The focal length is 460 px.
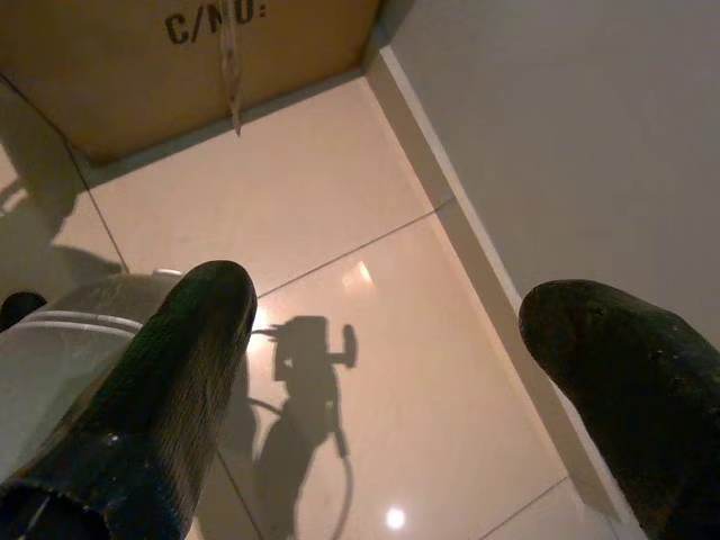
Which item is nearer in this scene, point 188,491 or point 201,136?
point 188,491

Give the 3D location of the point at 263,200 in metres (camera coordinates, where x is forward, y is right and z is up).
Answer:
(0.746, -0.154, 0.110)

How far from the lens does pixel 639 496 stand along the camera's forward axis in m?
0.07

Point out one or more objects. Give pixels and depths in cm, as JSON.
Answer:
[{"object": "cardboard box", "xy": [168, 56], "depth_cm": 53.4}]

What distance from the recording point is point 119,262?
68.7cm

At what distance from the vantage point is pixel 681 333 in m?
0.07

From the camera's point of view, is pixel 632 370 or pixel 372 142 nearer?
pixel 632 370

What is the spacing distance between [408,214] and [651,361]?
2.421ft

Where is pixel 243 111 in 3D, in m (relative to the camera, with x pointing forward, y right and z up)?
(0.750, -0.188, 0.258)

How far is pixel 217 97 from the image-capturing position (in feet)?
2.17

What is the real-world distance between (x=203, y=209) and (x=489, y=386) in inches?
22.00

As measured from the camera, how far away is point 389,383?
0.75 metres

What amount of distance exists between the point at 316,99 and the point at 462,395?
564 mm

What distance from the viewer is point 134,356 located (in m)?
0.06

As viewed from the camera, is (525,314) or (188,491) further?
(525,314)

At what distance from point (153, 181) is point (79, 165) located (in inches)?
4.24

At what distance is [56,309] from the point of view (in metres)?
0.19

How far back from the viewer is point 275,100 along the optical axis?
76.5cm
